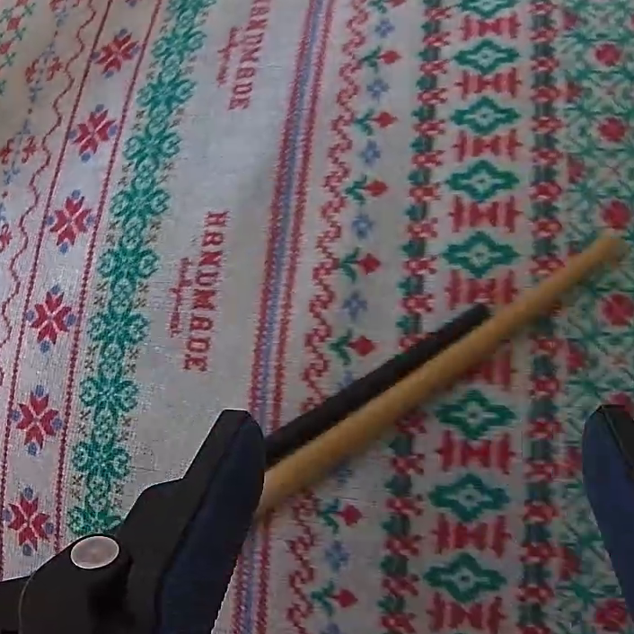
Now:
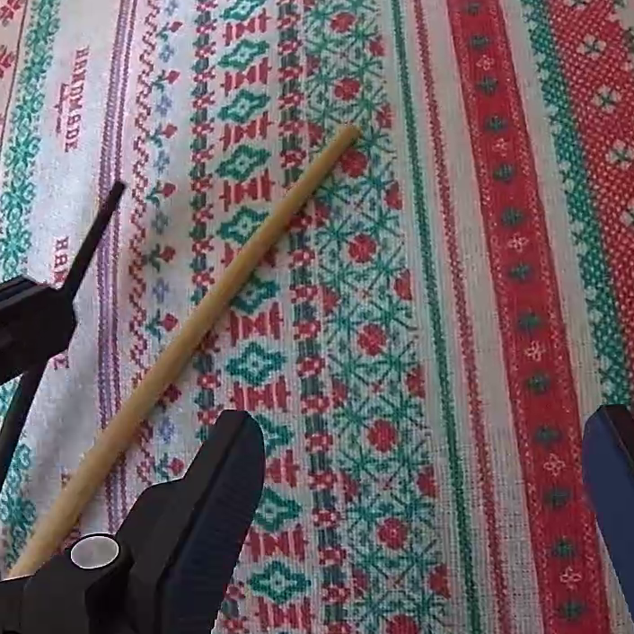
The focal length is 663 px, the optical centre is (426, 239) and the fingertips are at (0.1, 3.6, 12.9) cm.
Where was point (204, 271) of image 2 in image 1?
[419, 296]
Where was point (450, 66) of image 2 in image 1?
out of view
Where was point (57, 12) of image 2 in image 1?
out of view
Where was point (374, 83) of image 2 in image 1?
out of view
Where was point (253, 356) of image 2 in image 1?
[473, 405]
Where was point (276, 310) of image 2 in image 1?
[509, 356]
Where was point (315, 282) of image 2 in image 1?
[561, 336]
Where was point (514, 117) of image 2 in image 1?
out of view
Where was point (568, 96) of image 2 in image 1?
out of view
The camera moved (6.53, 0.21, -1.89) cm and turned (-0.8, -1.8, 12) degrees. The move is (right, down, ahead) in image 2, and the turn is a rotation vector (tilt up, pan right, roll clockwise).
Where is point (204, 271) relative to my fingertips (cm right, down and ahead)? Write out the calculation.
In image 1: (419, 296)
Lens distortion: small
Without the rotation = (419, 296) rotated by (0.8, 1.8, -12) degrees = (451, 285)
Disparity in x = 451 - 204 = 247 px
Pixels from centre = 451 - 426 = 25 px
Depth = (focal length * move right - pixels from centre * move ahead) / disparity = (663 * 6.53 - 25 * (-1.89)) / 247 = (4329.39 - (-47.25)) / 247 = 4376.64 / 247 = 17.7 cm
Right of the camera: about -6.2 cm
Down from the camera: about 0.9 cm
From the fingertips = (right, down, depth) - fingertips = (-6.2, 0.9, 17.7) - (0.1, 3.6, 12.9) = (-6.3, -2.7, 4.8) cm
Between the fingers? no
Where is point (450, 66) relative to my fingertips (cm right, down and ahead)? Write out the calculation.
In image 1: out of view, so can't triangulate
Depth: about 16.6 cm
Right of the camera = (x - centre x) * depth / focal length = (450 - 426) * 16.6 / 663 = 0.6 cm
Down from the camera = (y - centre y) * depth / focal length = (66 - 239) * 16.6 / 663 = -4.3 cm
From the fingertips = (right, down, depth) - fingertips = (0.6, -4.3, 16.6) - (0.1, 3.6, 12.9) = (0.5, -7.9, 3.7) cm
Between the fingers? no
